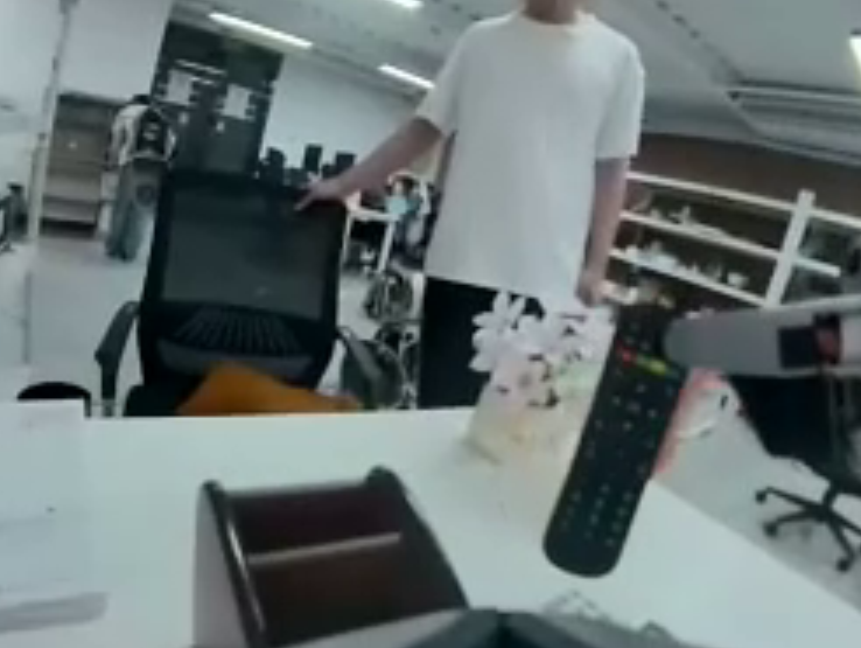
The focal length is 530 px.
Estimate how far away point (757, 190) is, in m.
4.393
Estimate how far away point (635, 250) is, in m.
5.106
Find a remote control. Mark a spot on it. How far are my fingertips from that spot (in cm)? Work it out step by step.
Where the fingertips would meet: at (514, 594), depth ≈ 11.0 cm
Remote control: at (614, 446), depth ≈ 26.8 cm
Forward = object depth − fingertip depth = 26.8 − 11.0 = 15.8 cm
Right of the fingertips ≈ 6.3 cm
Down from the fingertips ≈ -0.4 cm
Total distance = √(forward² + right² + down²) = √(15.8² + 6.3² + (-0.4)²) = 17.0 cm
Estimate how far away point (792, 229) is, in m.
3.973
